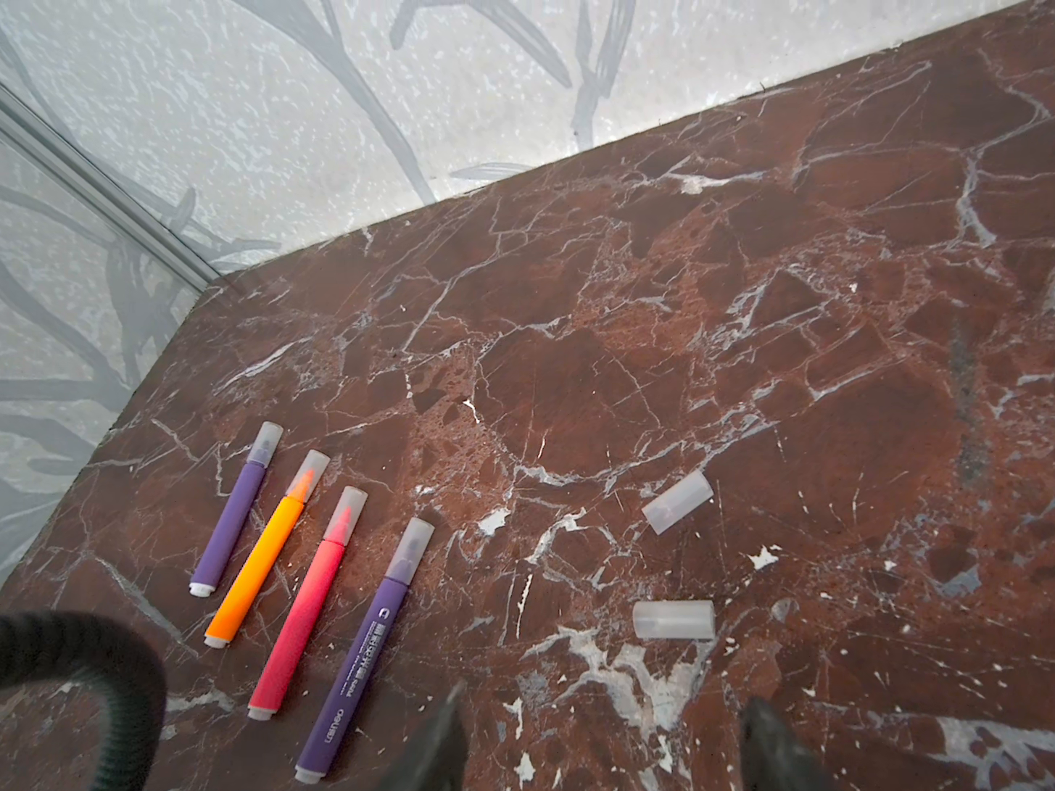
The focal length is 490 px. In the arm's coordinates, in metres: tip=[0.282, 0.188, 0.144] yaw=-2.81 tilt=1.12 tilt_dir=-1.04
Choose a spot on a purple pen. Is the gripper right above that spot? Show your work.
Purple pen: pixel (333, 720)
Spot straight below the gripper: (723, 767)
Error right in the image ≈ -0.198 m
Error up in the image ≈ 0.022 m
Image right, in the arm's axes = (cos(yaw), sin(yaw)) = (cos(-2.81), sin(-2.81)) = (-0.946, -0.326)
Image up, in the arm's axes = (-sin(yaw), cos(yaw)) = (0.326, -0.946)
Move = error right * image right + error up * image up = -0.198 * (-0.946, -0.326) + 0.022 * (0.326, -0.946) = (0.194, 0.044) m
Goal = tip + move = (0.282, 0.188) + (0.194, 0.044) = (0.476, 0.232) m
Distance to move = sqrt(0.194^2 + 0.044^2) = 0.199 m
Lined up (within 0.02 m)? 0.199 >= 0.02, so no
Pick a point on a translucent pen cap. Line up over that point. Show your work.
Translucent pen cap: pixel (402, 569)
Spot straight below the gripper: (723, 767)
Error right in the image ≈ -0.174 m
Error up in the image ≈ 0.096 m
Image right, in the arm's axes = (cos(yaw), sin(yaw)) = (cos(-2.81), sin(-2.81)) = (-0.946, -0.326)
Image up, in the arm's axes = (-sin(yaw), cos(yaw)) = (0.326, -0.946)
Move = error right * image right + error up * image up = -0.174 * (-0.946, -0.326) + 0.096 * (0.326, -0.946) = (0.196, -0.034) m
Goal = tip + move = (0.282, 0.188) + (0.196, -0.034) = (0.478, 0.154) m
Distance to move = sqrt(0.196^2 + (-0.034)^2) = 0.199 m
Lined up before the move (within 0.02 m)? 0.199 >= 0.02, so no
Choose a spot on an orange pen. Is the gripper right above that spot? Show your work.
Orange pen: pixel (261, 560)
Spot straight below the gripper: (723, 767)
Error right in the image ≈ -0.300 m
Error up in the image ≈ 0.118 m
Image right, in the arm's axes = (cos(yaw), sin(yaw)) = (cos(-2.81), sin(-2.81)) = (-0.946, -0.326)
Image up, in the arm's axes = (-sin(yaw), cos(yaw)) = (0.326, -0.946)
Move = error right * image right + error up * image up = -0.300 * (-0.946, -0.326) + 0.118 * (0.326, -0.946) = (0.322, -0.014) m
Goal = tip + move = (0.282, 0.188) + (0.322, -0.014) = (0.604, 0.174) m
Distance to move = sqrt(0.322^2 + (-0.014)^2) = 0.322 m
Lined up (within 0.02 m)? 0.322 >= 0.02, so no
